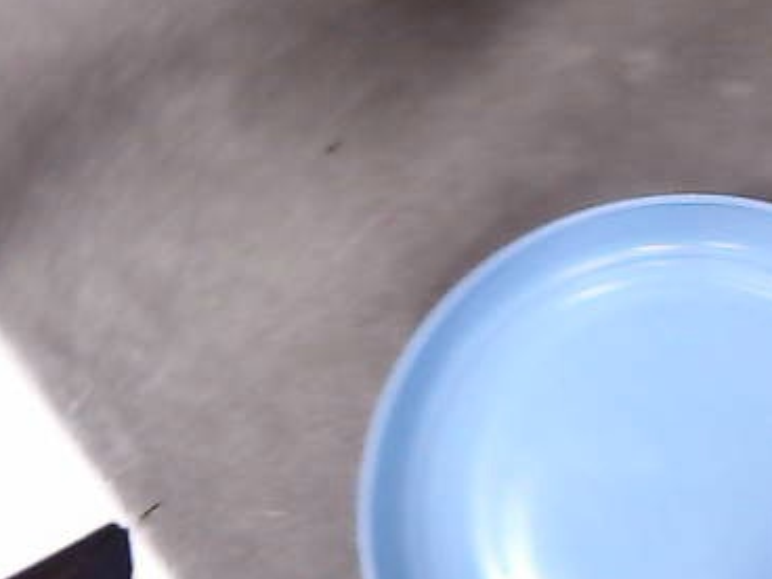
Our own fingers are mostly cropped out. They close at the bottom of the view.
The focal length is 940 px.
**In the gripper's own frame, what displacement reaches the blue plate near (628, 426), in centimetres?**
Right 4.9 cm, down 7.3 cm, forward 17.6 cm.

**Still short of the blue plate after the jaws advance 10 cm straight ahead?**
Yes.

